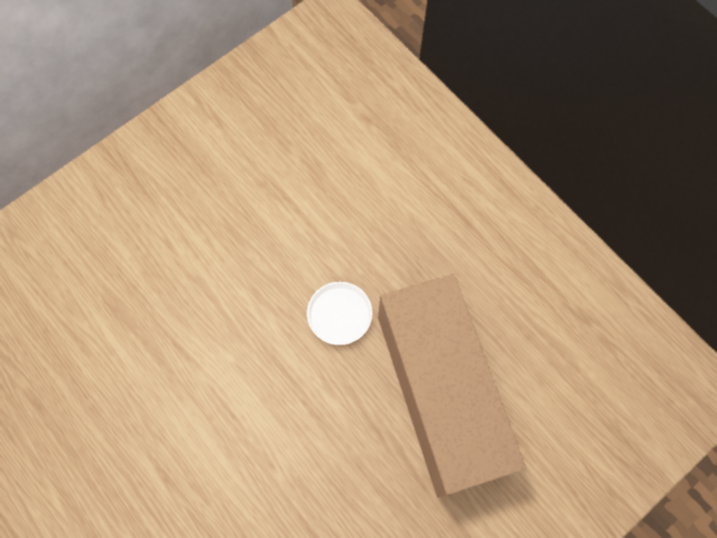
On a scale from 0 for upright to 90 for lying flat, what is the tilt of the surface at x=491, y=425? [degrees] around 90 deg
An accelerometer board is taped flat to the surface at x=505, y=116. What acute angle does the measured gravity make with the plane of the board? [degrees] around 0 deg
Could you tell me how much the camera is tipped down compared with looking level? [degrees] around 71 deg
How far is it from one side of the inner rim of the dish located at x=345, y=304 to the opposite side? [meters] around 0.07 m
